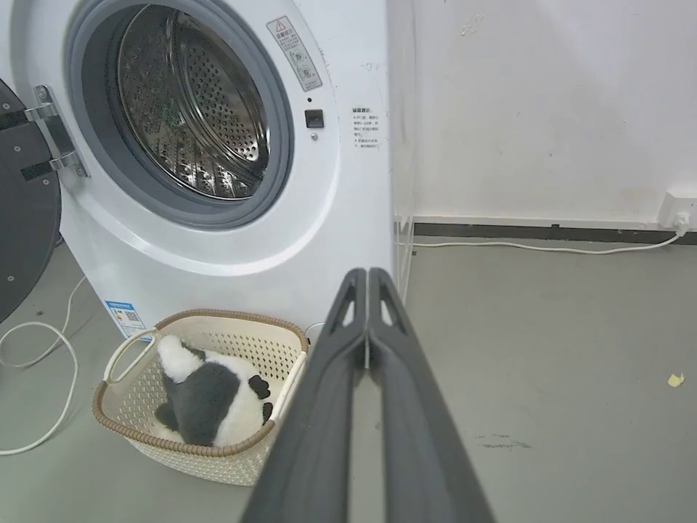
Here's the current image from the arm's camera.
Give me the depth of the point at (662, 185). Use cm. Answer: approx. 85.4 centimetres
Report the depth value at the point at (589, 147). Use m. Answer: approx. 0.845 metres
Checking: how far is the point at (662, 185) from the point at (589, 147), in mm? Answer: approx. 220 millimetres
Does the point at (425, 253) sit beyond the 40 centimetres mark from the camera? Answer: yes
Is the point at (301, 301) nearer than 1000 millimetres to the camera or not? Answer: yes
